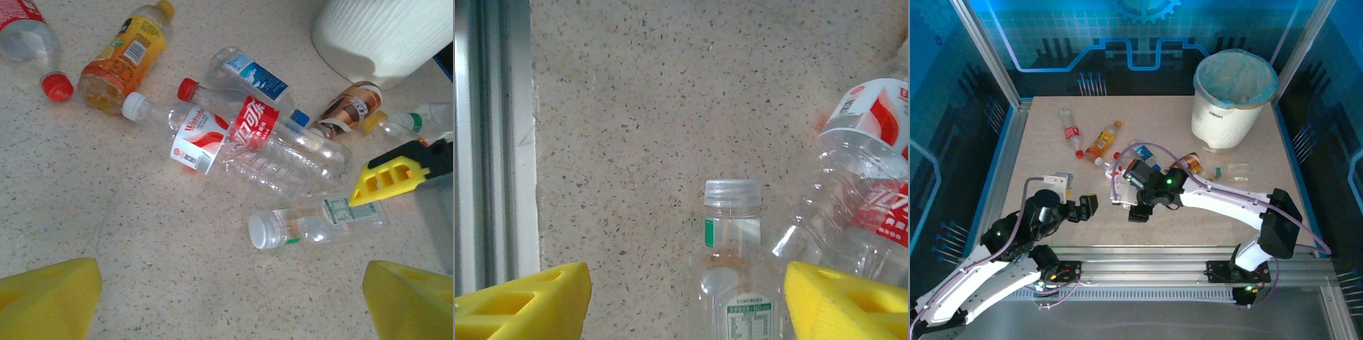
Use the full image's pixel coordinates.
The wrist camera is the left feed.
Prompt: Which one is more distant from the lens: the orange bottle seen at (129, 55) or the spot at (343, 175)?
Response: spot at (343, 175)

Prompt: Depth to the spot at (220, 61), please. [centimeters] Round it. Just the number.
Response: 39

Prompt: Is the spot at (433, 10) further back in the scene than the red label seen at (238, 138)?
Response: yes

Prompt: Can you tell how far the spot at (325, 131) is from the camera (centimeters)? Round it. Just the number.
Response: 41

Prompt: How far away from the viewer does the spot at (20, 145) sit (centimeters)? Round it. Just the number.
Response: 30

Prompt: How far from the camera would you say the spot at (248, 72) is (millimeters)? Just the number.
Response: 391

